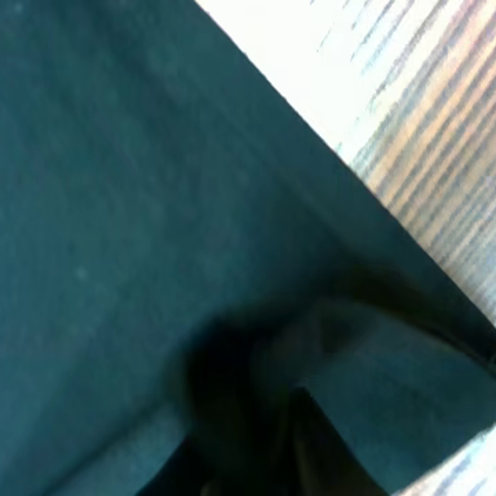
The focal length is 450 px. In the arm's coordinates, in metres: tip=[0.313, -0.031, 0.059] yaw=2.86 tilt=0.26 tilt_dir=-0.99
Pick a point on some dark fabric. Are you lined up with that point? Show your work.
Dark fabric: at (90, 193)
Going straight down, the gripper lands at: (302, 294)
Offset right in the image ≈ -0.081 m
Offset up in the image ≈ 0.035 m
Image right, in the arm's axes = (cos(yaw), sin(yaw)) = (cos(2.86), sin(2.86)) = (-0.961, 0.278)
Image up, in the arm's axes = (-sin(yaw), cos(yaw)) = (-0.278, -0.961)
Move = offset right × image right + offset up × image up = -0.081 × (-0.961, 0.278) + 0.035 × (-0.278, -0.961) = (0.068, -0.056) m
Goal = tip + move = (0.313, -0.031) + (0.068, -0.056) = (0.381, -0.087) m
Distance to move = √(0.068² + (-0.056)²) = 0.088 m
Lined up (within 0.02 m)? 0.088 ≥ 0.02, so no
